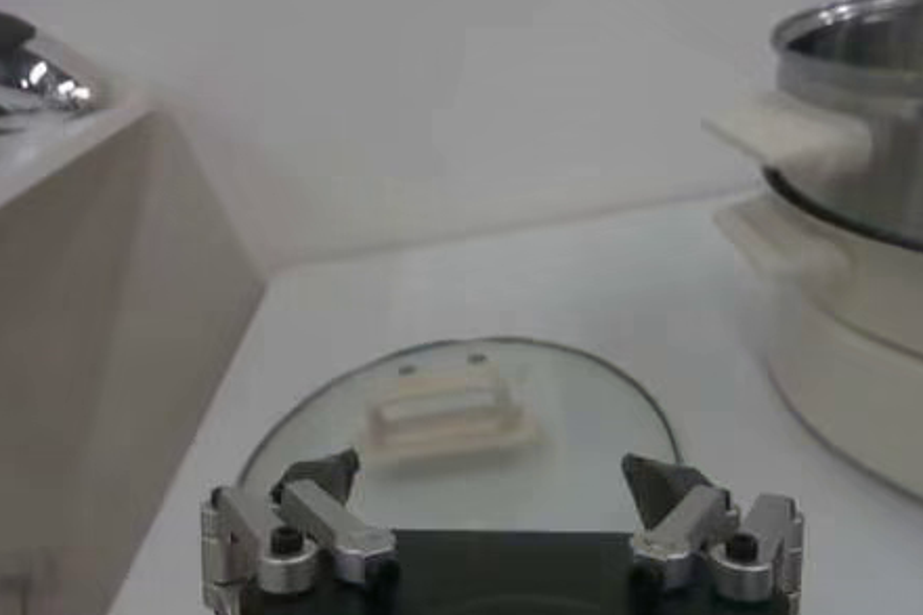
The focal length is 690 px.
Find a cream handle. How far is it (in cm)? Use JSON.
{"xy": [804, 139], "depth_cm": 30.3}
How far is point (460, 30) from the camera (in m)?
0.652
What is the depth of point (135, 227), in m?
0.745
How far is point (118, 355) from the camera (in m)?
0.821
